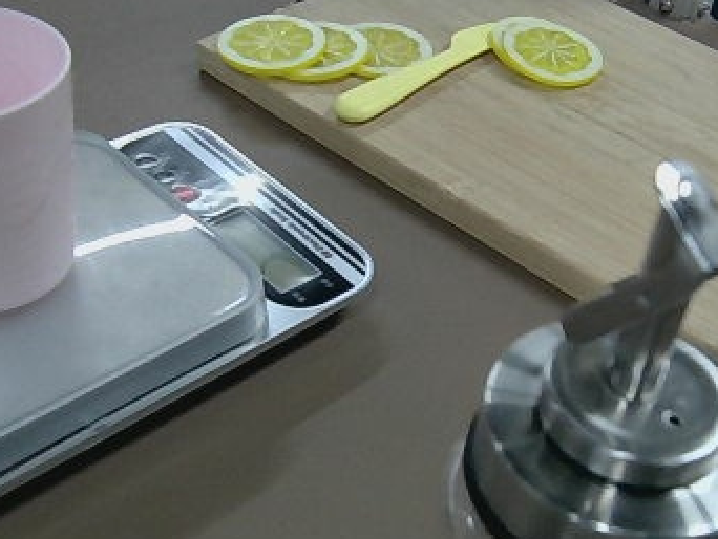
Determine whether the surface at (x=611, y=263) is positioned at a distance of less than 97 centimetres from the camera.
yes
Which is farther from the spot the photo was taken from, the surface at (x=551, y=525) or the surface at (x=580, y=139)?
surface at (x=580, y=139)
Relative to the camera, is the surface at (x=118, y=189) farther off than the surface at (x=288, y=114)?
no
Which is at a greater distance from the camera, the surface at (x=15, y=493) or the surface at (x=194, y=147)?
surface at (x=194, y=147)
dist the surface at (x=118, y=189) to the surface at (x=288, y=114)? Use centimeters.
13.2
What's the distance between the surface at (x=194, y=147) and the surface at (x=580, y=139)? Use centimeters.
19.3
